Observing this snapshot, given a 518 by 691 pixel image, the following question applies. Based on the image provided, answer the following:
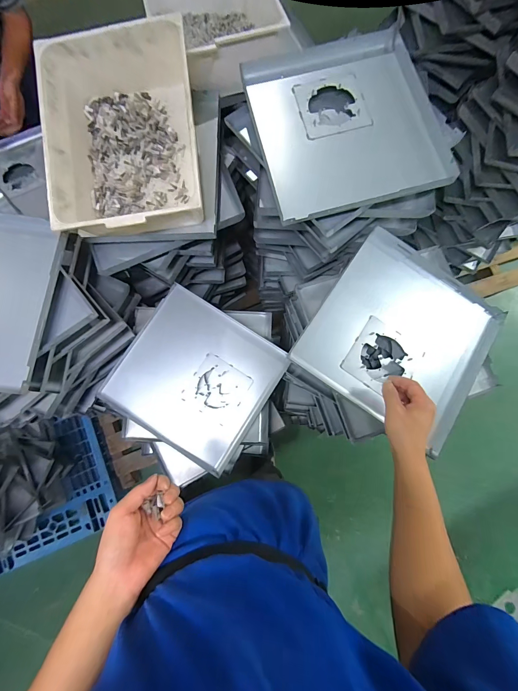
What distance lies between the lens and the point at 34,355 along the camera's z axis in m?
0.53

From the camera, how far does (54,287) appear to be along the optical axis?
1.822ft

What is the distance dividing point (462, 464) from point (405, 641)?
1.34m

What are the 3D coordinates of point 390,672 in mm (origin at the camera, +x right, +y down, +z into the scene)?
(104, 259, 239)

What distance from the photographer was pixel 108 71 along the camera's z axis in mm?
597

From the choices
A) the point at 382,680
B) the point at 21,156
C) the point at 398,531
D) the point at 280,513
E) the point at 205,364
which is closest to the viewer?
the point at 382,680

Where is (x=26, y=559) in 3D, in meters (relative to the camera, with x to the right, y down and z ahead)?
(-0.825, 0.760, 1.068)

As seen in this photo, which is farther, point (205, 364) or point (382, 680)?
point (205, 364)

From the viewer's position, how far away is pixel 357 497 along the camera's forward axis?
127.1cm

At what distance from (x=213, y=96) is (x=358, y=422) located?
0.73 metres

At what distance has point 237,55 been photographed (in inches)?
24.39

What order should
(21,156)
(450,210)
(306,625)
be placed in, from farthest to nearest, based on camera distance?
(450,210)
(21,156)
(306,625)

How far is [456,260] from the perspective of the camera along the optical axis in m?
1.12

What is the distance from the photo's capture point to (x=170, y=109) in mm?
630

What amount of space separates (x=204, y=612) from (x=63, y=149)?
2.488 feet

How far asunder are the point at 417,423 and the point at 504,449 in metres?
1.26

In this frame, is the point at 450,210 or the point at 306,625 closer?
the point at 306,625

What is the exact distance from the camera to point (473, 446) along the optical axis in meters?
1.40

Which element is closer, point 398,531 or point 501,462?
point 398,531

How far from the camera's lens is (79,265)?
2.050 feet

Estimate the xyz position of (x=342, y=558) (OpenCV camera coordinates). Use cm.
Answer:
(33.6, 85.6, 120.9)

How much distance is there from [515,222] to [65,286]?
1.38m

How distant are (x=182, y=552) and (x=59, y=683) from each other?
14.8 centimetres
